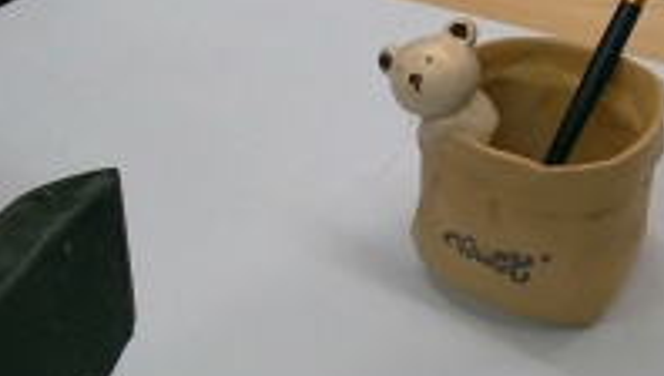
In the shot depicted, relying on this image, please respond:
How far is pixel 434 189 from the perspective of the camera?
0.791 feet

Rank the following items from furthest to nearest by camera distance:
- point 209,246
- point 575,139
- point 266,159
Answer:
point 266,159, point 209,246, point 575,139

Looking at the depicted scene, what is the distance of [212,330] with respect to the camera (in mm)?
282

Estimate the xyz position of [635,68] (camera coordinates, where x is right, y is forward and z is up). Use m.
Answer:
(0.099, 0.230, 0.039)

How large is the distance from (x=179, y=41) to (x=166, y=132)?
9.3 cm

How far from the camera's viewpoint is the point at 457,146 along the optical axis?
21.8 centimetres

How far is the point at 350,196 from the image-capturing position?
0.323 m

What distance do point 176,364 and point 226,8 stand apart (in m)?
0.273

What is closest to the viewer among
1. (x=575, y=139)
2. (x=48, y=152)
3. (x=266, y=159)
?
(x=575, y=139)

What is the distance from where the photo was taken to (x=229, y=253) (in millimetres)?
311

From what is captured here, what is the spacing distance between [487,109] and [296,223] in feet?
0.397

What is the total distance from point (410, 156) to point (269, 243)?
0.077 meters

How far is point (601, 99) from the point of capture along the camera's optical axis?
9.57 inches

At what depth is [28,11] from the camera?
530 millimetres

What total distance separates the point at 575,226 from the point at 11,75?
0.376 metres

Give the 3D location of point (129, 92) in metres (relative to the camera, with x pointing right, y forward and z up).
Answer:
(-0.115, 0.423, 0.055)

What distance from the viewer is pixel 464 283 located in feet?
0.848

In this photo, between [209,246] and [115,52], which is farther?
[115,52]

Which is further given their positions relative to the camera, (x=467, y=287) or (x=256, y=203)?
(x=256, y=203)

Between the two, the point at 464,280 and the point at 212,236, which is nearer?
the point at 464,280

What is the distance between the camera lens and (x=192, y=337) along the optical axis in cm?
28.2

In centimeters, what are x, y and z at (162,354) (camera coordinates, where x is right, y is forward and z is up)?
(-6.2, 27.8, -6.1)

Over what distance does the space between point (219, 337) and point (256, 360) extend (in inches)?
0.79
